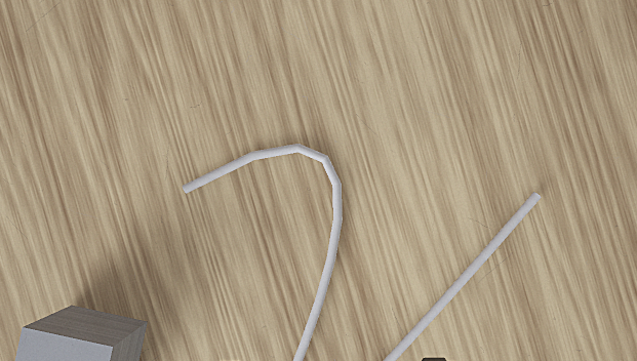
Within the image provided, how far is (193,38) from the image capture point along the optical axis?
0.25 m

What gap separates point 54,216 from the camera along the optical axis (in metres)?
0.25

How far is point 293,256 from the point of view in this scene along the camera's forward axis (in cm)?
24.6

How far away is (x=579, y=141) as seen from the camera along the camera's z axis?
244 mm

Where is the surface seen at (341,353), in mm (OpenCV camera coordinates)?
(11, 88, 245)

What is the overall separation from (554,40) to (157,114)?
8.07 inches

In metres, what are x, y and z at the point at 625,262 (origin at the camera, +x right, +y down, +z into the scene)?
(0.155, 0.041, 0.243)

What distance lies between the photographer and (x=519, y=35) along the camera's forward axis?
0.25 meters

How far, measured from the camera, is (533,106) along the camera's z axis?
0.24 m

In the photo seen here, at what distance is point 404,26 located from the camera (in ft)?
0.81

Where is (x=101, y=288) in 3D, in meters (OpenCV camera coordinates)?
(-0.111, 0.055, 0.248)

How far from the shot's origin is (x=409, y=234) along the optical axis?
24.5 centimetres

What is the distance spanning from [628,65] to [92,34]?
27.2cm

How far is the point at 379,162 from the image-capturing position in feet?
0.81
